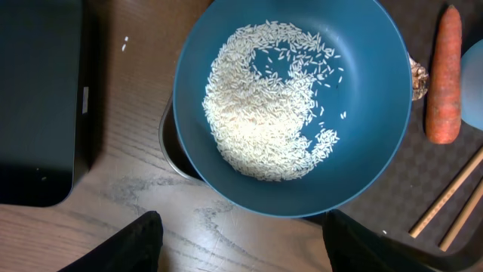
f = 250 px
Would the test x > width / 2 evaluate to true for the orange carrot?
Answer:
Yes.
If someone wants to set a spoon beside the orange carrot on the side opposite the gripper, which side, left or right, in the camera's view should they use?
Answer:
Right.
